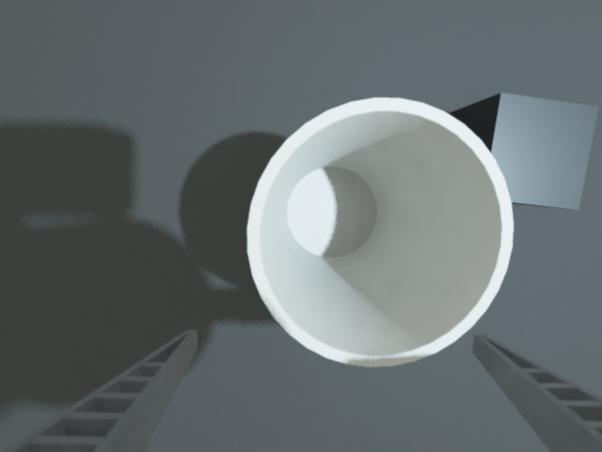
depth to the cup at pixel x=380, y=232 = 167 mm.
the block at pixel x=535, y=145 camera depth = 140 mm.
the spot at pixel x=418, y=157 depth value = 117 mm.
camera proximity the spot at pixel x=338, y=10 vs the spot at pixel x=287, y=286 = The spot at pixel x=287, y=286.
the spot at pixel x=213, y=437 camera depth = 184 mm.
